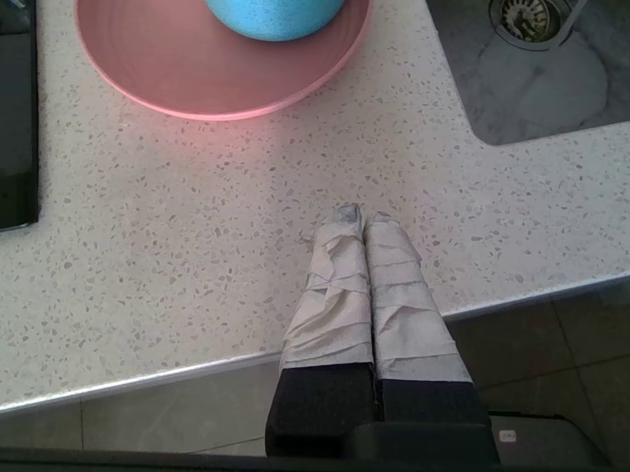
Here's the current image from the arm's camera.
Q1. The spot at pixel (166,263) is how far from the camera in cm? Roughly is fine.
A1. Roughly 27cm from the viewpoint.

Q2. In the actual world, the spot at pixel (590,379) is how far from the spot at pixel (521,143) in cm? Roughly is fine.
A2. It comes to 109cm.

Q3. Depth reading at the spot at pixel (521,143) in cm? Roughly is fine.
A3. 29cm from the camera.

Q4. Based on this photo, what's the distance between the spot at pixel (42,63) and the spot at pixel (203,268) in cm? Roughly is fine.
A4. About 20cm.

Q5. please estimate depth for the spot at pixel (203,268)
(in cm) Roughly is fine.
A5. Depth: 27cm.

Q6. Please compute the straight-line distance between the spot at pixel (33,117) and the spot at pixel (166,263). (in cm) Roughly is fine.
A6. Around 15cm, point to point.

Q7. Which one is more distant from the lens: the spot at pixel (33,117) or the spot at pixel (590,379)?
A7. The spot at pixel (590,379) is deeper.

